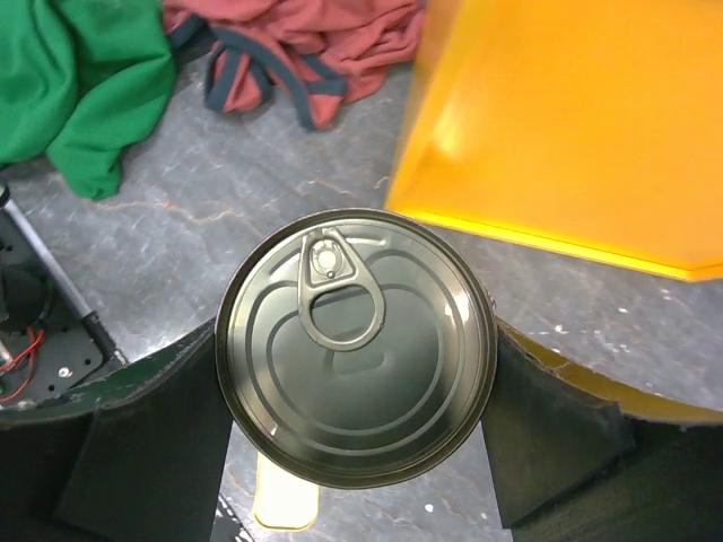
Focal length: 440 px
What's the camera depth reading for the point at (125, 22)? Use a full sentence.
Answer:
The camera sees the point at (125, 22) at a depth of 426 millimeters.
Let me know whether the dark round can @ (356, 344) is farther from the camera than 64 millimeters. (Y/N)
Answer:
Y.
Estimate depth: the point at (339, 287). Use a full sentence.
Answer:
The estimated depth of the point at (339, 287) from the camera is 115 millimeters.
